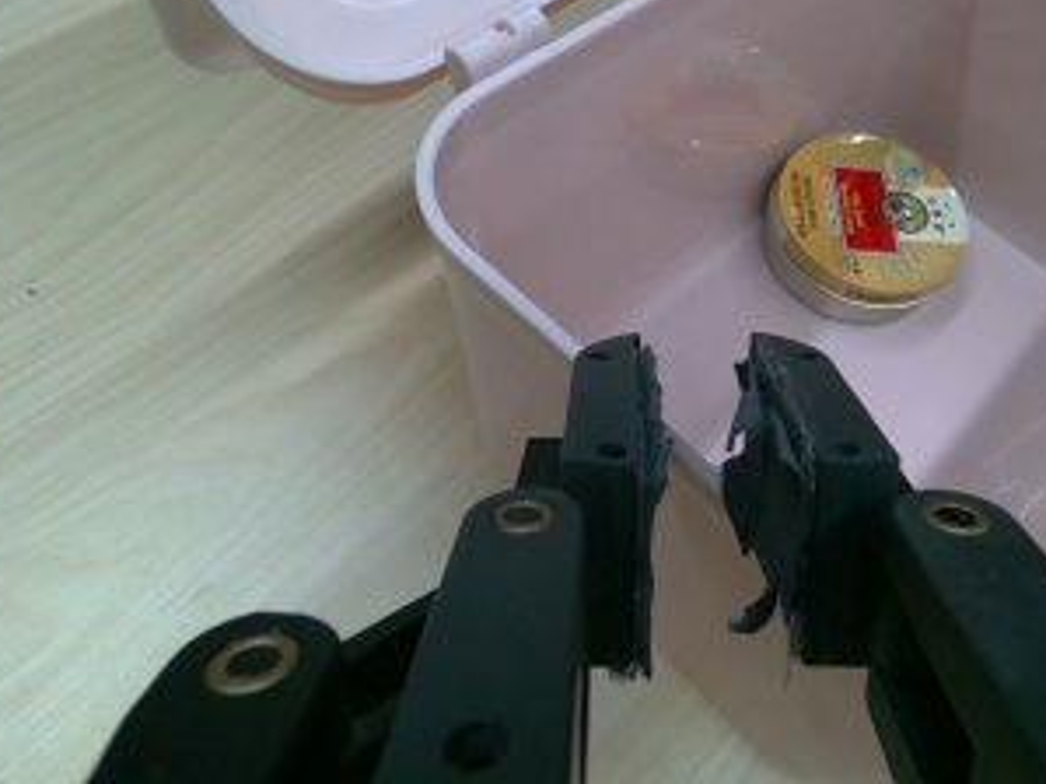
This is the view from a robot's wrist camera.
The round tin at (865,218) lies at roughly 10.4 inches from the camera.
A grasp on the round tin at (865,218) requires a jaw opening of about 2.6 inches.
